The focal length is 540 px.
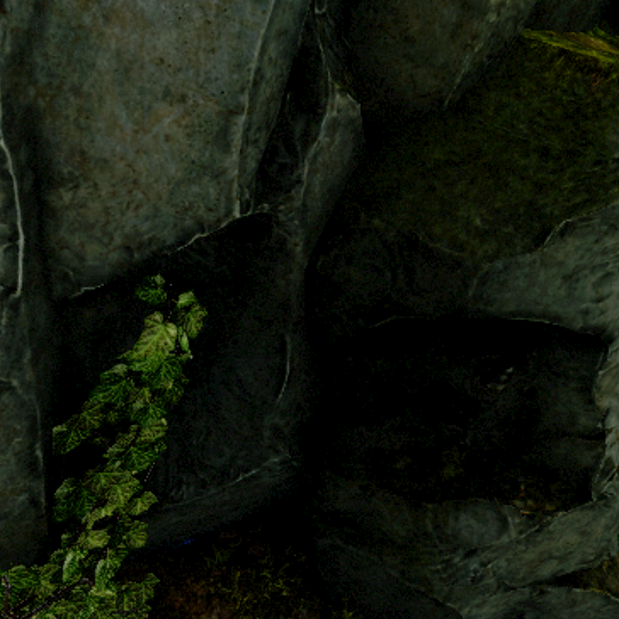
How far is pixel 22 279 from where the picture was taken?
228cm

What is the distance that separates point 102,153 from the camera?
91.2 inches

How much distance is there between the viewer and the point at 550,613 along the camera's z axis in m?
4.26

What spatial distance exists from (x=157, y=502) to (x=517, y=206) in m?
3.00

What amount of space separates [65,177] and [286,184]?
41.6 inches

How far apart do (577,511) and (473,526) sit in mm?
747

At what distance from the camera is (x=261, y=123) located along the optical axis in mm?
2658

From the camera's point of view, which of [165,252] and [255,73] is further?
[165,252]

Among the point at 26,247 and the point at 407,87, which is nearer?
the point at 26,247

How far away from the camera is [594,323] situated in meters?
3.29

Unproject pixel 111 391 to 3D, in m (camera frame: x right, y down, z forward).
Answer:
(-1.04, 0.45, 2.89)

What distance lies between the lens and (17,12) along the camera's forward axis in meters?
1.90

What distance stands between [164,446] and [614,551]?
4.18 metres

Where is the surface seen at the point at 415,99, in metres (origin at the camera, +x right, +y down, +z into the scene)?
(0.60, -1.13, 3.18)

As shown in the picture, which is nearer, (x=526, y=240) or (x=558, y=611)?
(x=526, y=240)

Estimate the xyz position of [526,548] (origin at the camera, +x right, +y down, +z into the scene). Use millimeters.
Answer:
(1622, 1791, 3759)

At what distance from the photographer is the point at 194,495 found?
3847mm

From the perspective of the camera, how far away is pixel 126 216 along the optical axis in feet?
8.25

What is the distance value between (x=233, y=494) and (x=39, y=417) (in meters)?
1.76

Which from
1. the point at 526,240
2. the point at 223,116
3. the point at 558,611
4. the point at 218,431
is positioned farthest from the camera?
the point at 558,611

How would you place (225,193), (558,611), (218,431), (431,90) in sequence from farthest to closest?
(558,611) → (218,431) → (431,90) → (225,193)

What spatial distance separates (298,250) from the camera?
3225mm

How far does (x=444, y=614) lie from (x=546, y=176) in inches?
127
